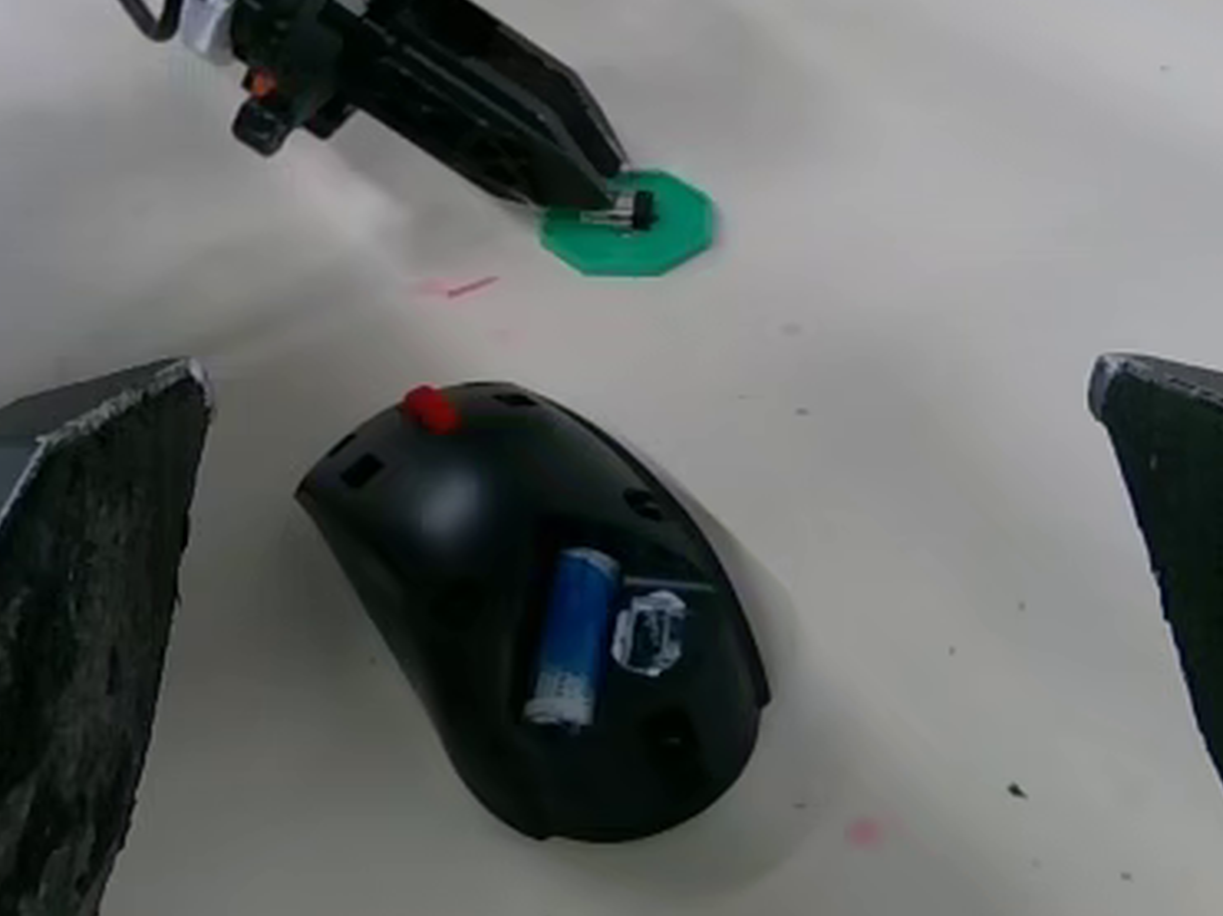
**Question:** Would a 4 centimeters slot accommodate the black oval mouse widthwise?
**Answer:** No.

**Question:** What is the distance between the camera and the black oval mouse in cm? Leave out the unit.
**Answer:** 24.3

